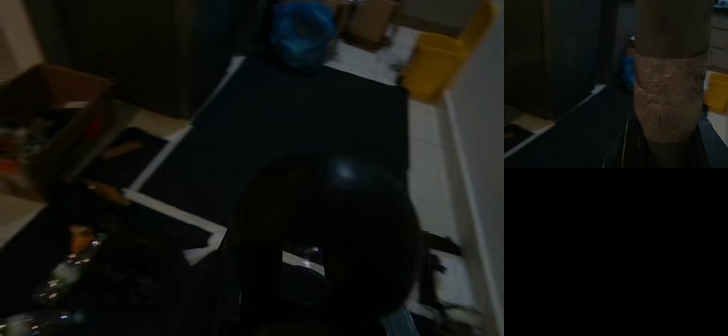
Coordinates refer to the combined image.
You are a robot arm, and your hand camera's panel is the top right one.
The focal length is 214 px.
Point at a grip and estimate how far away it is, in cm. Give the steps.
Position in the image: (670, 101)
Edges: (634, 96), (702, 100)
Span in pixels = √((702 − 634)² + (100 − 96)²) = 68 px
Real span ≈ 2.3 cm
Distance = focal length × real span / span in pixels = 214 × 2.3 / 68 = 7.2 cm
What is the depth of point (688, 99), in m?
0.066
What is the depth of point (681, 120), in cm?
6.8
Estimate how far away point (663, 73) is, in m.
0.063
